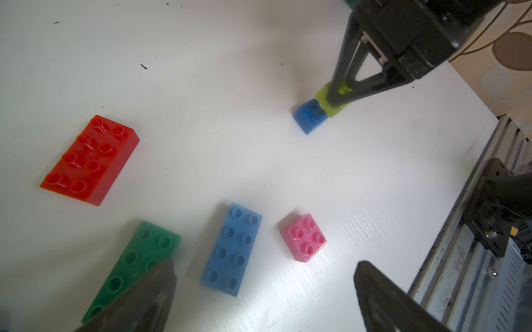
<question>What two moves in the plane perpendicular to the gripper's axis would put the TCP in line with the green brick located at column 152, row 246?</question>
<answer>83 millimeters to the left, 24 millimeters down</answer>
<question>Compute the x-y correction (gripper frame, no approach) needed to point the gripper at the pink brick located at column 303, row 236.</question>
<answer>37 millimeters to the right, 49 millimeters down</answer>
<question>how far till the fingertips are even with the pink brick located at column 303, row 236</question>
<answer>about 67 millimeters</answer>
